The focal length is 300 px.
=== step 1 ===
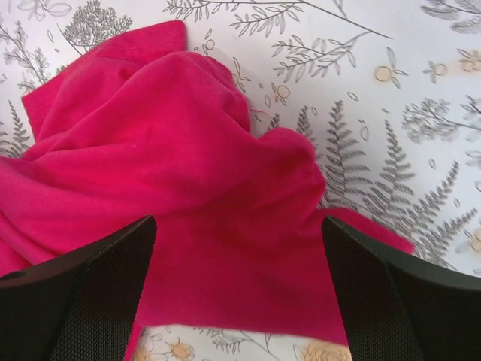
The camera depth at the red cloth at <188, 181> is 17.0 centimetres.
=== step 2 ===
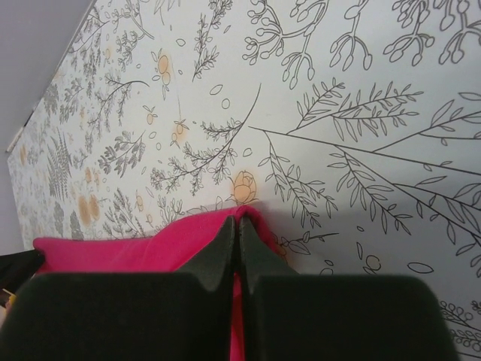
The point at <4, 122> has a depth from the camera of 59.7 centimetres.
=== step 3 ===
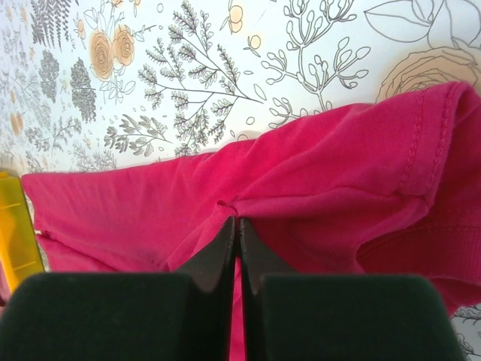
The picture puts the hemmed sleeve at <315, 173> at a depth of 13.0 centimetres.
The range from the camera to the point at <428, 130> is 9.9 centimetres.
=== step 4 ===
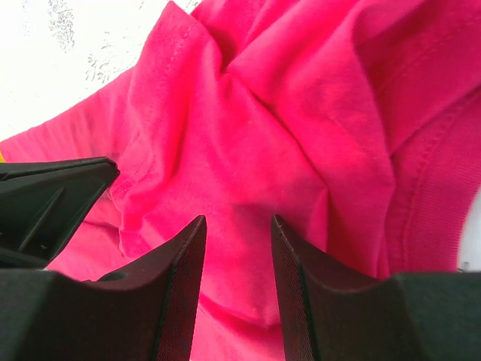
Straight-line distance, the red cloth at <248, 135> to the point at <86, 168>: 12.9 centimetres.
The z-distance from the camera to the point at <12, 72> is 37.8 centimetres.
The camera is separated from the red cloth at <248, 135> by 13.7 centimetres.
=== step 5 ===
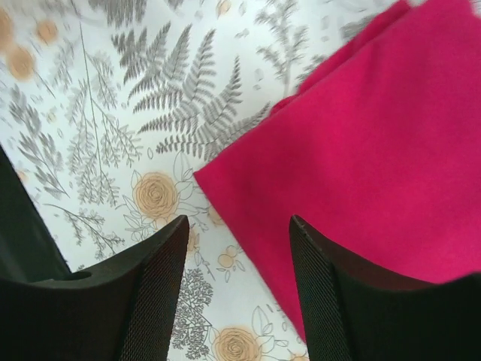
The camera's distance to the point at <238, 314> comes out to 24.5 centimetres.
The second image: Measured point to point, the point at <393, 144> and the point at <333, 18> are 5.4 centimetres apart.
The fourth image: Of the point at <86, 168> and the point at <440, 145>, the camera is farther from the point at <86, 168>.
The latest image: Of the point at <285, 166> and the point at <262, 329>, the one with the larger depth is the point at <262, 329>.
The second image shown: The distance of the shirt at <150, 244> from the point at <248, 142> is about 13.3 centimetres.
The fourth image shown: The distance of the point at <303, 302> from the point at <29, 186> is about 19.0 centimetres.
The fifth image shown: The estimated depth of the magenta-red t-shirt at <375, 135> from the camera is 18.6 centimetres.
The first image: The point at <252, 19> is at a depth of 17.7 centimetres.
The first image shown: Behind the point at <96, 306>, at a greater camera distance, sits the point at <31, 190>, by 9.8 centimetres.
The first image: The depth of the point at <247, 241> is 18.3 centimetres.
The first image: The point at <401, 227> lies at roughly 17.4 centimetres from the camera.
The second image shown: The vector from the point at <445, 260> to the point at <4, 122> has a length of 75.9 centimetres.
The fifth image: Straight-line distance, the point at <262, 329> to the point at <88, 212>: 18.3 centimetres.
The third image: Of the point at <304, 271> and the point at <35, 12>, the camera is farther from the point at <35, 12>.
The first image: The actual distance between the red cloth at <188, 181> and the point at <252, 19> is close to 10.4 centimetres.
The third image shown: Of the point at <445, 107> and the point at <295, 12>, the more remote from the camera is the point at <295, 12>.
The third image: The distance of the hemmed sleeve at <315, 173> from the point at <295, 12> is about 7.7 centimetres.
